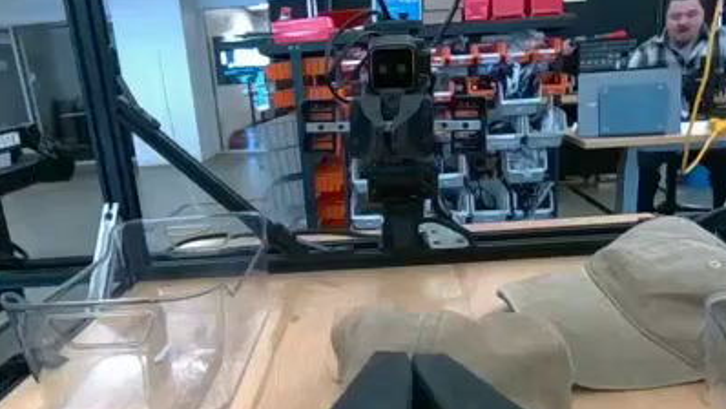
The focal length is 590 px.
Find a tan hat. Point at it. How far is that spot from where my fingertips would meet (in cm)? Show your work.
Where the fingertips would meet: at (408, 367), depth ≈ 10.9 cm
Tan hat: at (624, 307), depth ≈ 45.6 cm
Ahead = object depth − fingertip depth = 45.6 − 10.9 = 34.7 cm
Right of the fingertips ≈ 20.2 cm
Down from the fingertips ≈ 1.3 cm
Total distance = √(ahead² + right² + down²) = √(34.7² + 20.2² + 1.3²) = 40.2 cm
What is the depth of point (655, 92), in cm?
221.9
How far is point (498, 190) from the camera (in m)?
2.450
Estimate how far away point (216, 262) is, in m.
0.757
